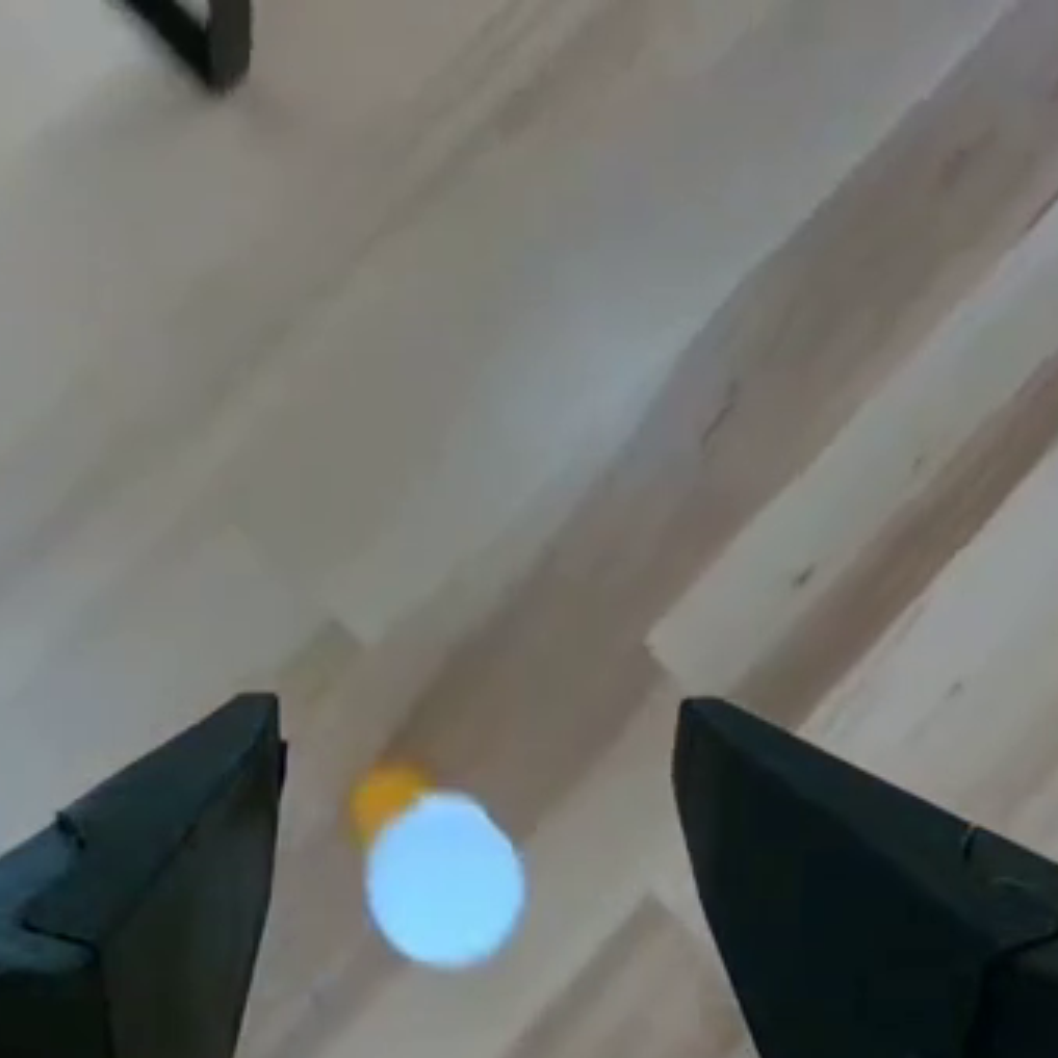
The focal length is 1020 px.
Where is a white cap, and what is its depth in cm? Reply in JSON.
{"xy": [444, 872], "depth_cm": 16.7}
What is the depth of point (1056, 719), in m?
0.253
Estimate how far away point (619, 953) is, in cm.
23.4
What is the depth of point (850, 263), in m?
0.247
